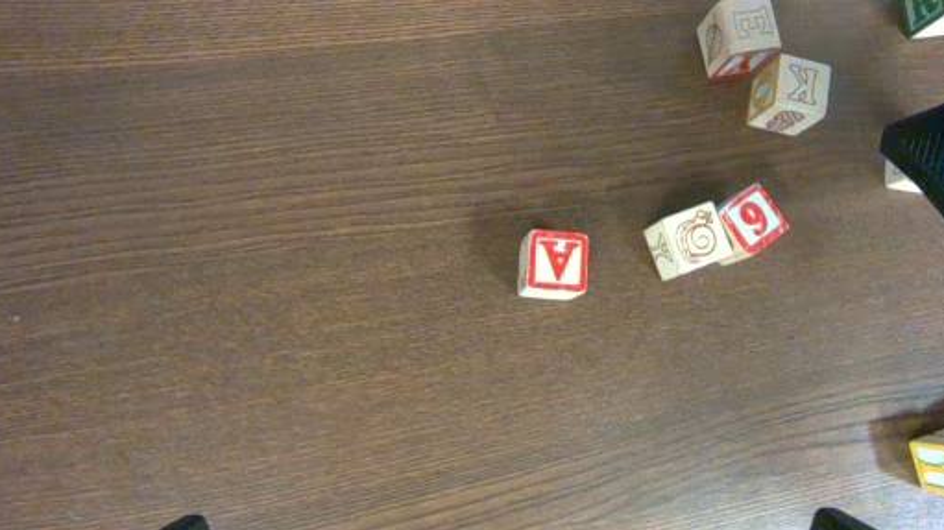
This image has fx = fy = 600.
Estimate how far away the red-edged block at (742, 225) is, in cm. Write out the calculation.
Physical size ≈ 3.0 cm
Edges: (728, 203), (760, 251)
Apparent size = sqrt((760 - 728)^2 + (251 - 203)^2) = 58 px
Depth = focal length * physical size / apparent size = 600 * 3.0 / 58 = 31.0 cm
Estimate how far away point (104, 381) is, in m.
0.289
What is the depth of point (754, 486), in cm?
33.6
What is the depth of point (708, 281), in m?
0.340
